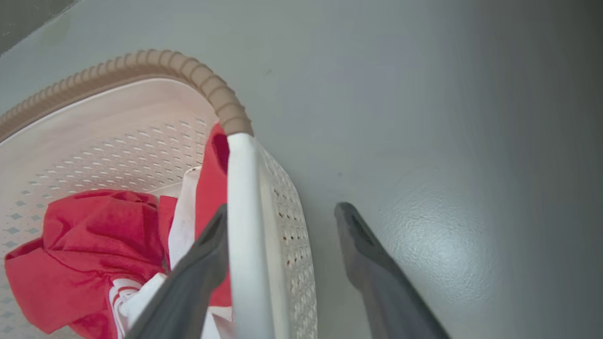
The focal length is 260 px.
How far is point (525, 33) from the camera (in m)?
0.181
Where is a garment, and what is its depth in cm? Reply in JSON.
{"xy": [98, 250], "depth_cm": 19.3}
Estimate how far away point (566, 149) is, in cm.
16.5
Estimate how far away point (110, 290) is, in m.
0.190
